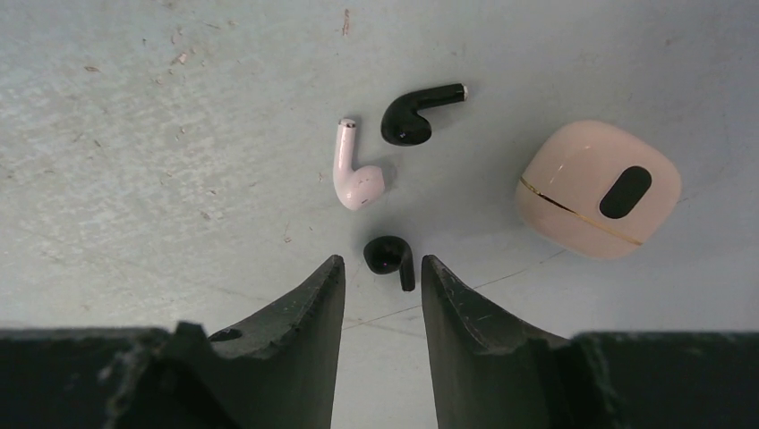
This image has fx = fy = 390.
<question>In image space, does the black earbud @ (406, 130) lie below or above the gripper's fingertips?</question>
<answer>above</answer>
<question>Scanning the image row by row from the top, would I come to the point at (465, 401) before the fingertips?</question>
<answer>no</answer>
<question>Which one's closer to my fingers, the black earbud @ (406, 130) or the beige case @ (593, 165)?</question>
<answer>black earbud</answer>
